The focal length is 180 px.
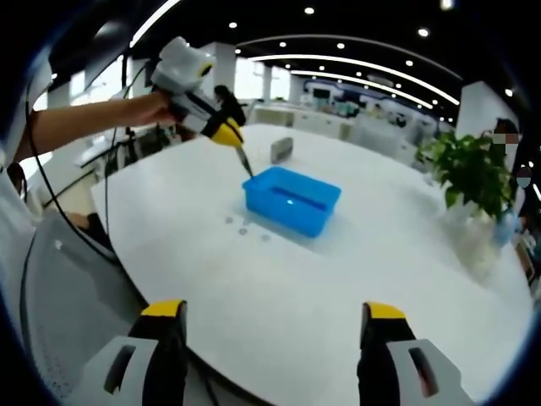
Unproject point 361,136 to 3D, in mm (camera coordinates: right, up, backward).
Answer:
(755, 665, -1296)

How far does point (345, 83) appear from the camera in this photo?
145.97 inches

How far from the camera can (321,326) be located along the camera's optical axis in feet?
0.598

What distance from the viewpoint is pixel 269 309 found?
0.655 feet

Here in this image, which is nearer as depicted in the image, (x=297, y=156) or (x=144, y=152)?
(x=297, y=156)

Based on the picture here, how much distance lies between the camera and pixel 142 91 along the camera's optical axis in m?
1.319

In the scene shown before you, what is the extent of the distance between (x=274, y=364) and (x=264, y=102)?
521.8cm

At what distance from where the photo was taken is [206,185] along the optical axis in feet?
1.399

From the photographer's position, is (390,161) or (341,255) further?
(390,161)

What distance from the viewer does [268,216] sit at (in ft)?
1.126

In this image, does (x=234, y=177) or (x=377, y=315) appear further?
(x=234, y=177)

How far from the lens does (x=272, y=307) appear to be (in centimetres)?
20.2

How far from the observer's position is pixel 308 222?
0.961 feet

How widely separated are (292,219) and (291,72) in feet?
18.805

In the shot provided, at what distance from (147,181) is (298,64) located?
5.438 metres

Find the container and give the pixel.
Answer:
(291, 199)

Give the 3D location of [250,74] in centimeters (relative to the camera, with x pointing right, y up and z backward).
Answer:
(-56.6, 352.8, -350.0)

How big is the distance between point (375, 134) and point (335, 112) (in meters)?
3.625
